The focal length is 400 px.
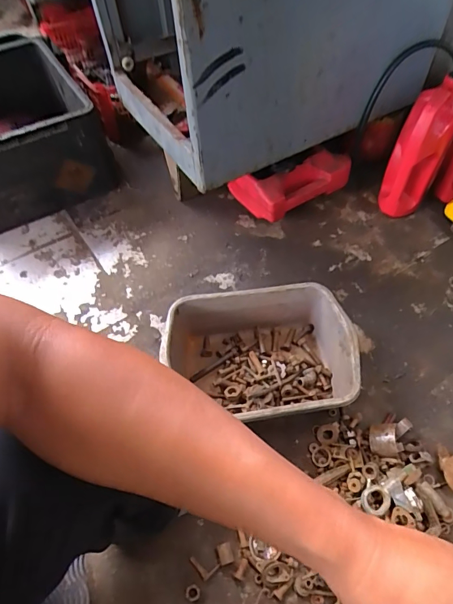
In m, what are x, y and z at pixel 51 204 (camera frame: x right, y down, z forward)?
(-0.404, -0.222, 1.021)

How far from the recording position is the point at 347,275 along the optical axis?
0.94m

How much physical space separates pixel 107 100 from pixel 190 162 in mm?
388

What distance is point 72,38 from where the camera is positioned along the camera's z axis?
50.26 inches

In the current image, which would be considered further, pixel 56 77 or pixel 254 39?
pixel 56 77

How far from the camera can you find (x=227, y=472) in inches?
8.82

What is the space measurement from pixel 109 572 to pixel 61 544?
38.4 cm

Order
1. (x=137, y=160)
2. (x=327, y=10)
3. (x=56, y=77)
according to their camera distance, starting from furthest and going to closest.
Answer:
(x=137, y=160), (x=56, y=77), (x=327, y=10)

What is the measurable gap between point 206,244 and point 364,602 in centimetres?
86.7

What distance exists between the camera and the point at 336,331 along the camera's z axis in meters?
0.75

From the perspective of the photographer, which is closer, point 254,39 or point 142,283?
point 254,39

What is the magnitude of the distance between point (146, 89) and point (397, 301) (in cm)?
71.3

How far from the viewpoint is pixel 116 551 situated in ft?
2.07

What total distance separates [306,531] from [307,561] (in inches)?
0.78

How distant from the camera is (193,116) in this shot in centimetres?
73.0

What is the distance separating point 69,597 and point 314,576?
34.9 cm

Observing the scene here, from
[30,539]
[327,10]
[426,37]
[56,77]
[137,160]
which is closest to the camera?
[30,539]

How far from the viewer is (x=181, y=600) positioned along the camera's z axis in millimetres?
589

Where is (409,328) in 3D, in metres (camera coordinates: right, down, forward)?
(0.403, 0.059, 0.843)

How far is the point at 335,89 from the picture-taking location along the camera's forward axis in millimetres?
781

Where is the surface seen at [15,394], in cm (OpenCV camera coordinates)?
(-11.3, 5.2, 22.8)

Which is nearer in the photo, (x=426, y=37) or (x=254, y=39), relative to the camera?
(x=254, y=39)

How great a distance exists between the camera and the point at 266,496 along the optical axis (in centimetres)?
22.0
